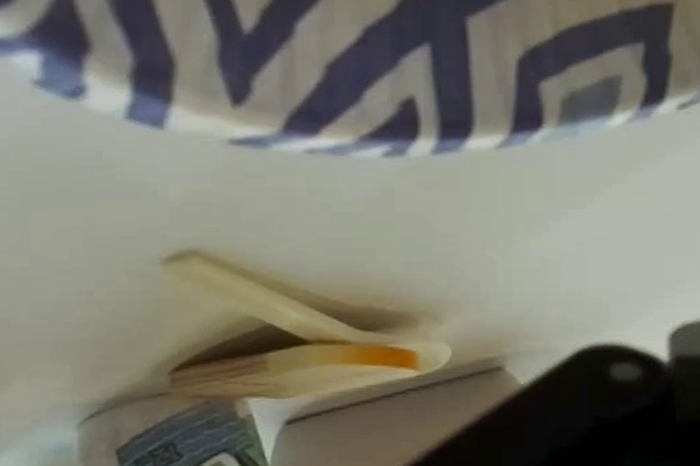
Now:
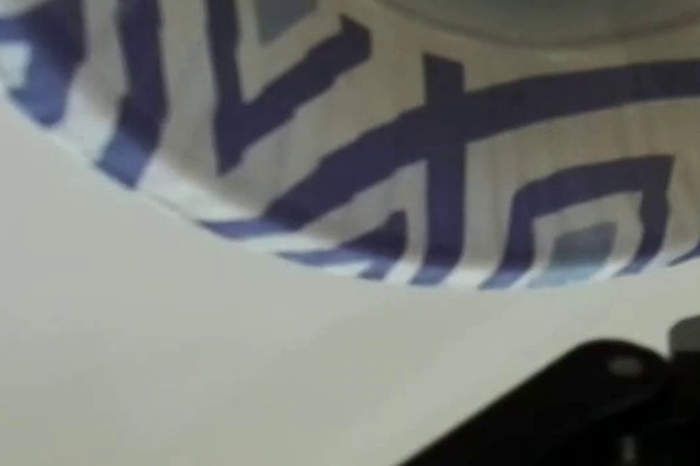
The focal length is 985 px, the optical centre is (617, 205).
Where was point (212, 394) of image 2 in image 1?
[213, 153]
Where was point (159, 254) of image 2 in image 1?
hidden
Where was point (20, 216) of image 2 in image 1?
out of view
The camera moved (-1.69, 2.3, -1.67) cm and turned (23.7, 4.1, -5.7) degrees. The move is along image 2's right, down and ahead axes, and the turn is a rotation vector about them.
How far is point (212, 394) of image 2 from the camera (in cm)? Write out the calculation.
In image 1: (213, 153)
Lens distortion: small
With the camera's turn undone = (213, 153) rotated by (-23.7, -4.1, 5.7) degrees = (87, 532)
Parallax in y = 532 - 394 = 138 px
Pixels from centre = 532 - 205 = 327 px
Depth = (focal length × move down - pixels from centre × move ahead) / parallax = (985 × 2.3 - 327 × (-1.67)) / 138 = (2265.5 - (-546.09)) / 138 = 2811.59 / 138 = 20.4 cm
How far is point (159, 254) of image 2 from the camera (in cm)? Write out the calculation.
In image 1: hidden, so can't triangulate
Estimated depth ≈ 17.0 cm
